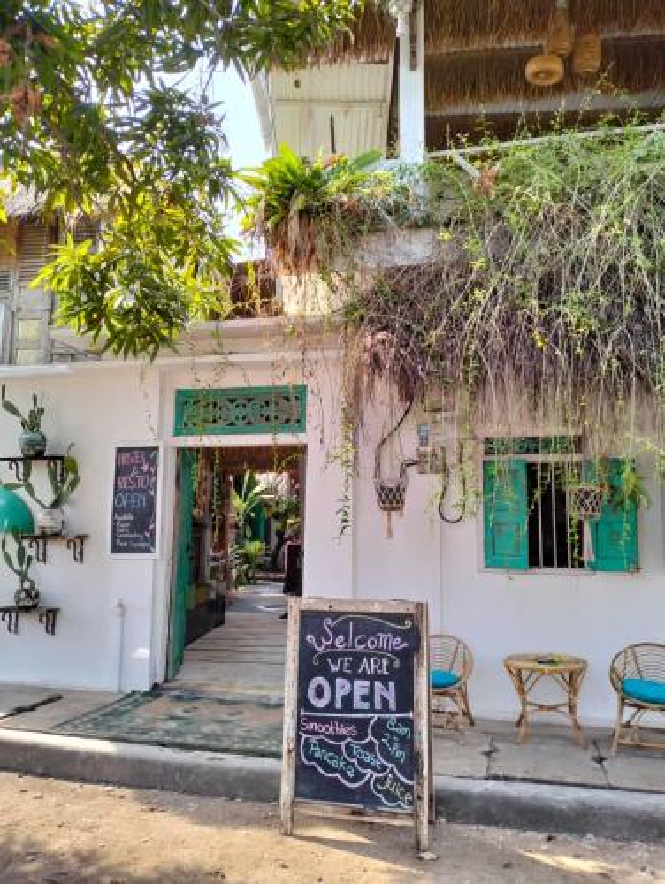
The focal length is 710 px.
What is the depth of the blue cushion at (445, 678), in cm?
517.6
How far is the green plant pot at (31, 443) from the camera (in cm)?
689.8
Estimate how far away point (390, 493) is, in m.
5.80
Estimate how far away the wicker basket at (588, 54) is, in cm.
616.8
